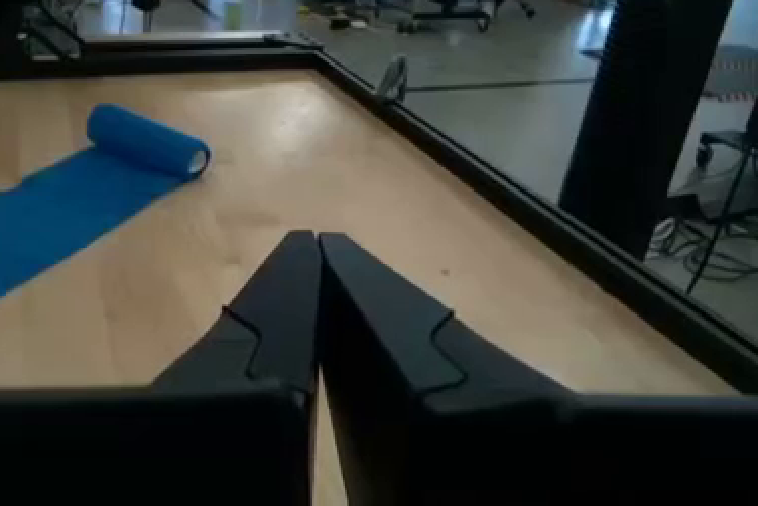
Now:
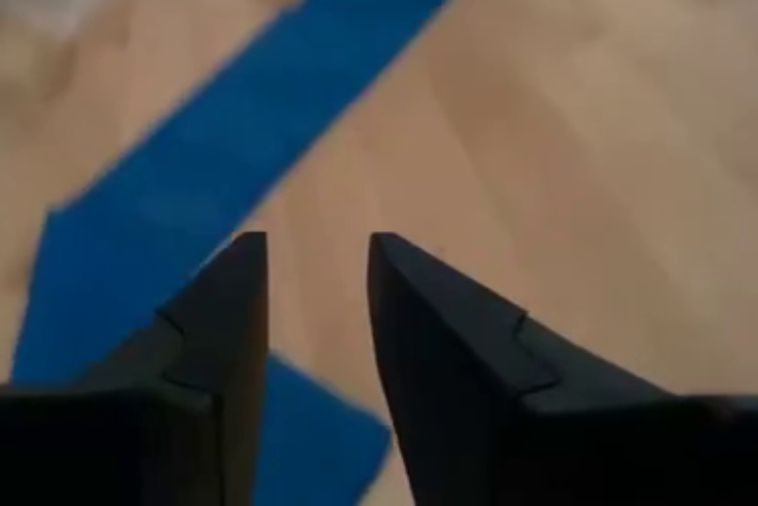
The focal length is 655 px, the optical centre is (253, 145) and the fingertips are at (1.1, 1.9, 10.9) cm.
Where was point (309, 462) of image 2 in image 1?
out of view
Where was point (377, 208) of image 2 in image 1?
[17, 372]
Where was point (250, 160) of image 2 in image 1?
out of view
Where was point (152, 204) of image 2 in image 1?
out of view
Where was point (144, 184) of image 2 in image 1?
out of view
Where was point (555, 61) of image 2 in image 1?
[200, 273]
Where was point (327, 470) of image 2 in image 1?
out of view
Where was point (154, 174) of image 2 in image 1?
out of view
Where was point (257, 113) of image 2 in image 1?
out of view
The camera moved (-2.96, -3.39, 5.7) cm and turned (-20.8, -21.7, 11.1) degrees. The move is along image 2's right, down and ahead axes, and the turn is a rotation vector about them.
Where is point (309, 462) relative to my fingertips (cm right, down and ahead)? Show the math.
In image 1: out of view, so can't triangulate
Estimated depth: about 21.8 cm
Right of the camera = (x - centre x) * depth / focal length = (309 - 253) * 21.8 / 655 = 1.9 cm
Down from the camera = (y - centre y) * depth / focal length = (462 - 145) * 21.8 / 655 = 10.6 cm
Offset = (right, down, depth) - fingertips = (1.9, 10.6, 21.8) - (1.1, 1.9, 10.9) = (0.8, 8.7, 10.9) cm
Between the fingers? no
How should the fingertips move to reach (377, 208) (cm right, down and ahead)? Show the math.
In image 1: (17, 372)
Lens distortion: small
With the camera's turn undone = (17, 372) rotated by (20.8, 21.7, -11.1) degrees = (302, 133)
Parallax in x = 302 - 377 = -75 px
Pixels from centre = 302 - 253 = 49 px
Depth = (focal length * move right - pixels from centre * move ahead) / parallax = (655 * (-2.96) - 49 * 5.7) / (-75) = (-1938.8 - 279.3) / (-75) = -2218.1 / (-75) = 29.6 cm
Right of the camera = (x - centre x) * depth / focal length = (377 - 253) * 29.6 / 655 = 5.6 cm
Down from the camera = (y - centre y) * depth / focal length = (208 - 145) * 29.6 / 655 = 2.8 cm
Offset = (right, down, depth) - fingertips = (5.6, 2.8, 29.6) - (1.1, 1.9, 10.9) = (4.5, 0.9, 18.7) cm
Between the fingers? no
